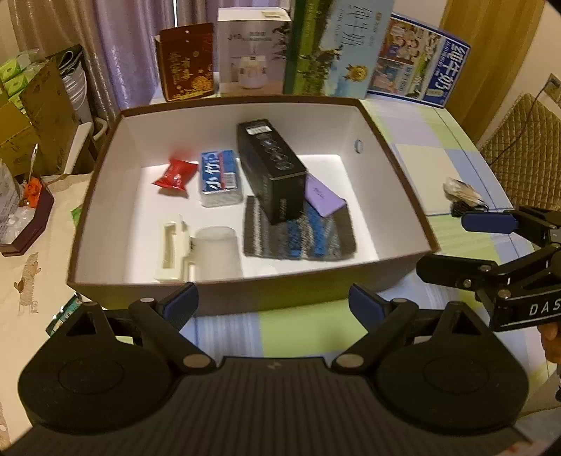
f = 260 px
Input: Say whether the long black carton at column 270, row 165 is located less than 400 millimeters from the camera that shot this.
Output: yes
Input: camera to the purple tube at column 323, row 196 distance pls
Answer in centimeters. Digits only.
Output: 35.0
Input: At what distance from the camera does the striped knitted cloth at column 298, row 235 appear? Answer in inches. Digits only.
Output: 12.6
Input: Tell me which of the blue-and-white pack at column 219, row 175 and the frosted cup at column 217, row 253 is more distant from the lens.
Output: blue-and-white pack
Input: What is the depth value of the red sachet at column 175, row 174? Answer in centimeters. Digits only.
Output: 35.3
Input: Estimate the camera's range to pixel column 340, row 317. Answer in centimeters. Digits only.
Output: 29.2
